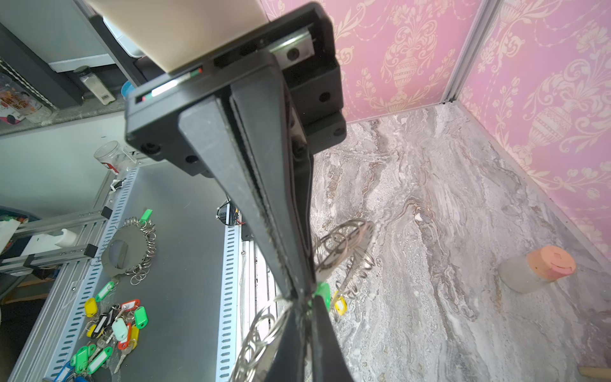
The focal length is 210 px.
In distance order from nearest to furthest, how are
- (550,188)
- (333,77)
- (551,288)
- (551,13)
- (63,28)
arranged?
(333,77)
(551,288)
(551,13)
(550,188)
(63,28)

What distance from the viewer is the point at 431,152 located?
2.199 ft

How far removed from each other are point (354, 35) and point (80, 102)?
0.960 m

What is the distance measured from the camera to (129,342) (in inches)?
18.42

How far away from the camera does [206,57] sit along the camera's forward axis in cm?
9.4

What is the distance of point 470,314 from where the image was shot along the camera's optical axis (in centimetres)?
43.7

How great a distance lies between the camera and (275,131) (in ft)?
0.270

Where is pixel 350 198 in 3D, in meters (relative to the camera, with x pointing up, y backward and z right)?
(-0.033, -0.615, 0.125)

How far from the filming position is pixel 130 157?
30.83 inches

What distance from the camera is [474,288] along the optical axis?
0.461 meters

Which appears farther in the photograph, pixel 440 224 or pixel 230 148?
pixel 440 224

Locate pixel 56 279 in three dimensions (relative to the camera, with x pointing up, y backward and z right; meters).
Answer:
(-0.235, -0.577, -0.676)

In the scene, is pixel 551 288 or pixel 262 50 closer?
pixel 262 50

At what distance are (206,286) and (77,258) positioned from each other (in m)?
0.402

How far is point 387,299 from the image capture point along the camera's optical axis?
46.7cm

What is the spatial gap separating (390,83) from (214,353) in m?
0.887

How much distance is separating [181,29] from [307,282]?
0.101 meters
